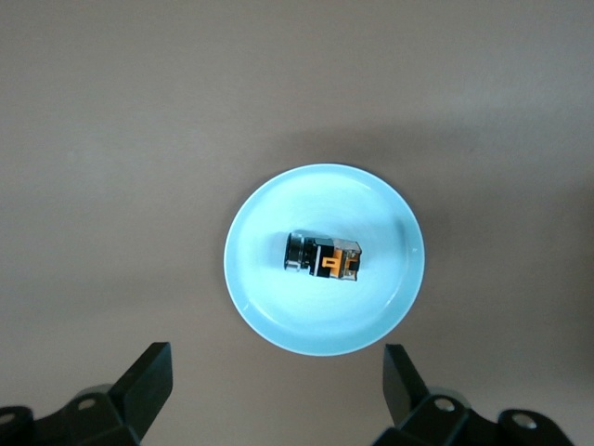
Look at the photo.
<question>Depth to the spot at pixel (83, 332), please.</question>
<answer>Depth: 14.4 inches.</answer>
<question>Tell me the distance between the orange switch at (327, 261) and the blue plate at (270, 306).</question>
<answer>Roughly 3.3 inches.</answer>
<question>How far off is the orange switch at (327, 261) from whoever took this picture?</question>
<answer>The camera is 12.3 inches from the orange switch at (327, 261).</answer>
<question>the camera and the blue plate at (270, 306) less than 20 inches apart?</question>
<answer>yes</answer>
